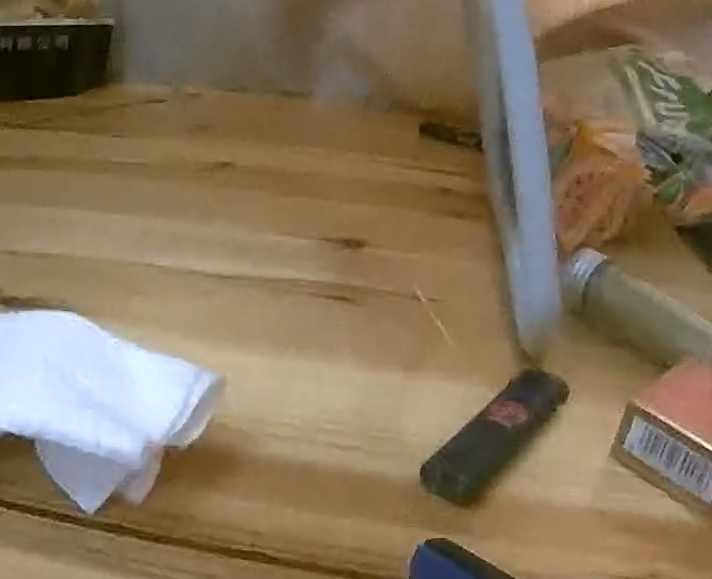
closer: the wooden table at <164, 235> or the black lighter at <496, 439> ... black lighter
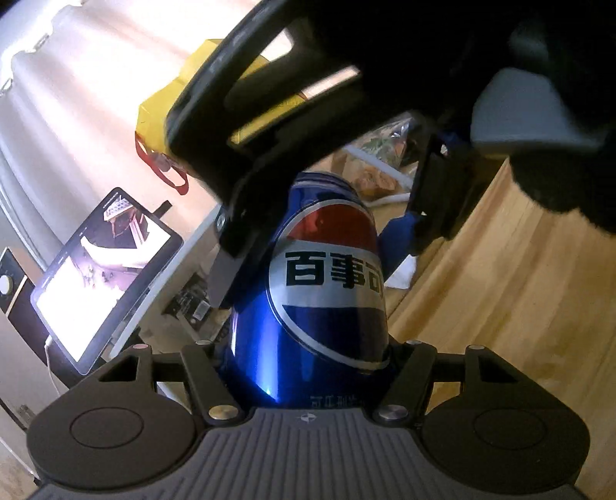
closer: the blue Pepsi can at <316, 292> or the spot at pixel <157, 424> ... spot at pixel <157, 424>
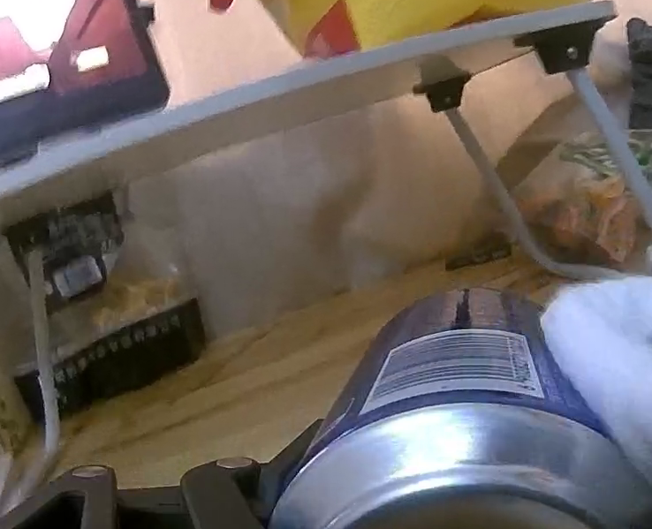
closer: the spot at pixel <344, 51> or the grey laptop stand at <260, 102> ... grey laptop stand at <260, 102>
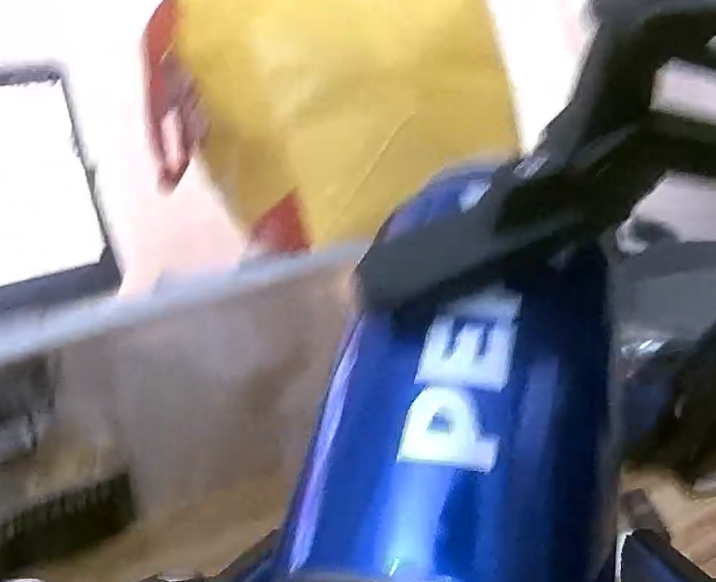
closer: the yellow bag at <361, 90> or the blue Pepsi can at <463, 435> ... blue Pepsi can
